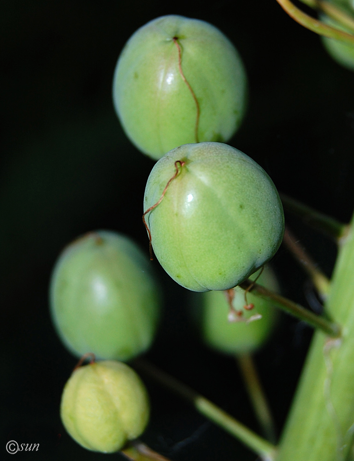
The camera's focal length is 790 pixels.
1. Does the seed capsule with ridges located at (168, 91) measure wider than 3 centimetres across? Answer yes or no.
No.
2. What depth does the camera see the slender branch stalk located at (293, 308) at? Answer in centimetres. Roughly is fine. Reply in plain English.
Around 10 centimetres.
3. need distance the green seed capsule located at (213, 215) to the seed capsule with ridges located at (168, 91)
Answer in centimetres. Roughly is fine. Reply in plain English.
The distance is about 2 centimetres.
